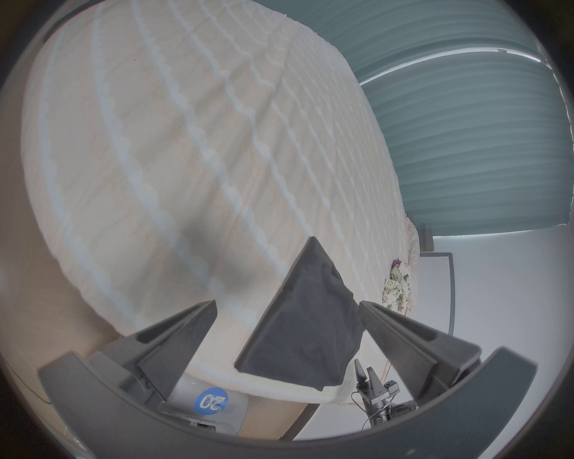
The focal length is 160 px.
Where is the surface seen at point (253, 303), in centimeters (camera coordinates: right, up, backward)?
(-3.9, -8.6, -16.8)

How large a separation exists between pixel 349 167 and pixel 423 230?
1817 mm

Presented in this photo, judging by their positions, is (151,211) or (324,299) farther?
(324,299)

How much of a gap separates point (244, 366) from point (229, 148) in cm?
25.2

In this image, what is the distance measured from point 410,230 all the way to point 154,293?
5.399 ft

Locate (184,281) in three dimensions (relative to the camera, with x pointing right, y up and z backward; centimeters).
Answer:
(-9.4, -4.7, -12.3)

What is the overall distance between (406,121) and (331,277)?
5.183ft

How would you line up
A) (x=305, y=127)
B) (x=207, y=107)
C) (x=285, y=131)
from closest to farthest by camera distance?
(x=207, y=107)
(x=285, y=131)
(x=305, y=127)

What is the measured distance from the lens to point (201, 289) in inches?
5.21

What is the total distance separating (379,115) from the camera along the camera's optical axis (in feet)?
3.483

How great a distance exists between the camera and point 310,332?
0.705ft

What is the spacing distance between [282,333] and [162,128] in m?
0.269

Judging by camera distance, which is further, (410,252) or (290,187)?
(410,252)

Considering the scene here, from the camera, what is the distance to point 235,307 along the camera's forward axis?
0.154 meters

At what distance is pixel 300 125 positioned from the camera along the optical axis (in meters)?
0.252

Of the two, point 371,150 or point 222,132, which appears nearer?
point 222,132

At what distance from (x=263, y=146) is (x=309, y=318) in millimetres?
257

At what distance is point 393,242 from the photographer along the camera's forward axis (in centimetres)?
71.8

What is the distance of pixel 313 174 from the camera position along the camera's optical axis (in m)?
0.265

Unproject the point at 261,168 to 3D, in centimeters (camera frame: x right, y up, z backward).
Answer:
(-3.2, 7.9, -19.0)

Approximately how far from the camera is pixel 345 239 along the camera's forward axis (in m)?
0.331

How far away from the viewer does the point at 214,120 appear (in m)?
0.146

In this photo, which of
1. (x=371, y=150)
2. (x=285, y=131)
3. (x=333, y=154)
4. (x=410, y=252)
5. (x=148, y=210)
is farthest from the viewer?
(x=410, y=252)
